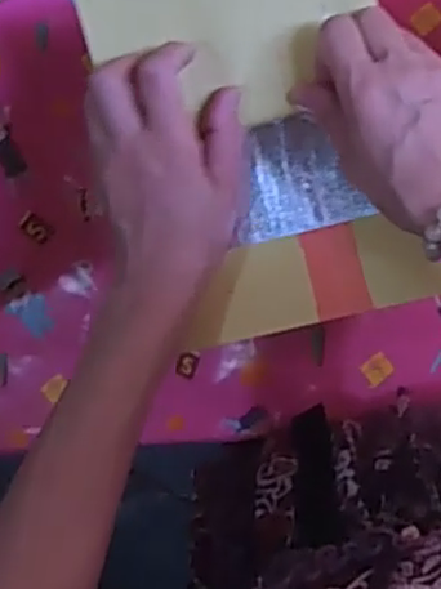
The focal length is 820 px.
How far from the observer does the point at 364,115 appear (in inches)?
15.40

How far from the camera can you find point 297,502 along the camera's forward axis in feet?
1.66

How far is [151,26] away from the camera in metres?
0.45

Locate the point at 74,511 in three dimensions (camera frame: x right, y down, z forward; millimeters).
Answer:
(-68, 99, 418)

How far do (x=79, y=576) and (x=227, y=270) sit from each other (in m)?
0.17

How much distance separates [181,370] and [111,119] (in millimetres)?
269

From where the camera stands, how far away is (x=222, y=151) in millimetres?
444

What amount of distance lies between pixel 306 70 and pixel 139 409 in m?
0.20

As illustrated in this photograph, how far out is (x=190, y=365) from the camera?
0.65 meters

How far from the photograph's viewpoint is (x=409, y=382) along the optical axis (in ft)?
2.00

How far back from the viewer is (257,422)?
2.097ft

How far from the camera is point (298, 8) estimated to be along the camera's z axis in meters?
0.43

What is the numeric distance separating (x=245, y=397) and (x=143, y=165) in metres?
0.27

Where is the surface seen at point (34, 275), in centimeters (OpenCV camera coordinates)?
(-14.4, -1.8, 65.7)

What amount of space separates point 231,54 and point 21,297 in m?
0.30

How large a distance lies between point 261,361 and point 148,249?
226 millimetres

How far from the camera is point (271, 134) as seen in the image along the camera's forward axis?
457mm

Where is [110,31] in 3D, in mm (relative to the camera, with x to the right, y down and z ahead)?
(-63, -148, 449)
